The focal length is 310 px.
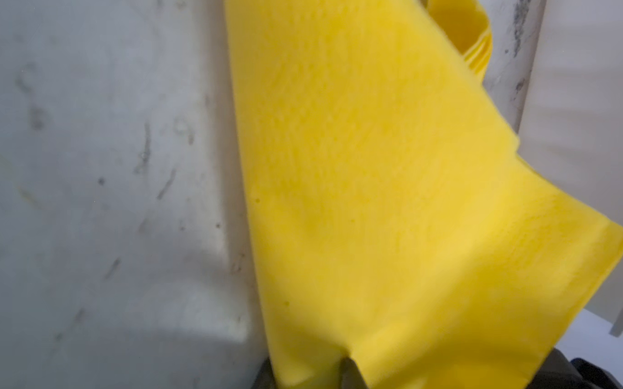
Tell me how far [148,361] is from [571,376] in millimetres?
153

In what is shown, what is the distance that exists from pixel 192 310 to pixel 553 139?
0.550 feet

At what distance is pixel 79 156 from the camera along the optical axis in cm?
5.1

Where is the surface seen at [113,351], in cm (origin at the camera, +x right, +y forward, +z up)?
(-4.1, 6.3, -3.1)

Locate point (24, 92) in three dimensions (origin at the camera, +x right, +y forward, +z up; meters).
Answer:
(-0.042, 0.045, 0.014)

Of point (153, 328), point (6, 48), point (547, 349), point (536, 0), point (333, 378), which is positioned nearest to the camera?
point (6, 48)

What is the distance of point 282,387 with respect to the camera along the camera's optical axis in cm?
8.6

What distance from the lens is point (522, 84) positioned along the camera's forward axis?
15.3 centimetres

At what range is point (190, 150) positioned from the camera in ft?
0.202

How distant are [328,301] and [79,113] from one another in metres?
0.065

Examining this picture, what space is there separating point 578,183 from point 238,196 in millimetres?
155

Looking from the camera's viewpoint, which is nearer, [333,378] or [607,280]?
[333,378]

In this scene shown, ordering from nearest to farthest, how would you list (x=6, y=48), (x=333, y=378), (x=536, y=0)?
(x=6, y=48), (x=333, y=378), (x=536, y=0)

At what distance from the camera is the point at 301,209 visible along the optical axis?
0.241 feet

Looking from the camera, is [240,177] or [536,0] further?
[536,0]

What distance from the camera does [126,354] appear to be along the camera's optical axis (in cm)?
6.5

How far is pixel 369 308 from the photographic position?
88mm

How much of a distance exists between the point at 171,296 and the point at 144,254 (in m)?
0.012

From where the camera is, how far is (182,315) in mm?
71

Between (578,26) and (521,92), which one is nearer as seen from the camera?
(578,26)

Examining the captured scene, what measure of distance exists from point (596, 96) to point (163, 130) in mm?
163

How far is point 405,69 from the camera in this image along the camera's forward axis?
0.068 meters

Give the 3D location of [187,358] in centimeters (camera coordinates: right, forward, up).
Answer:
(-3.1, 7.5, -3.8)
